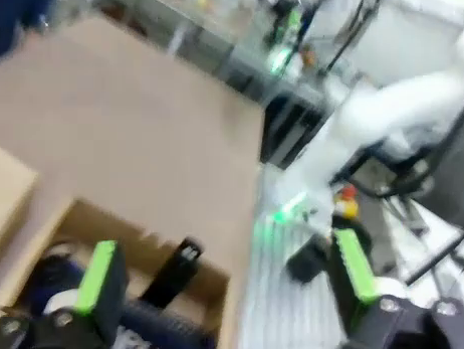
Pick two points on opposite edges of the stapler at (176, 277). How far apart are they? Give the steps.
True span ≈ 3.7 cm
Edges: (161, 265), (187, 285)
Span in pixels = √((187 - 161)² + (285 - 265)²) = 33 px
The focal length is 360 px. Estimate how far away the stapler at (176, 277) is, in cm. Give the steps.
Depth = focal length × true span / span in pixels = 360 × 3.7 / 33 = 40.4 cm
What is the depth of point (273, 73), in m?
1.896
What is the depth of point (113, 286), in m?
0.118
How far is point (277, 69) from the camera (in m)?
1.930
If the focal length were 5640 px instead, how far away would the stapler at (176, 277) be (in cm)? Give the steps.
Depth = focal length × true span / span in pixels = 5640 × 3.7 / 33 = 632.4 cm
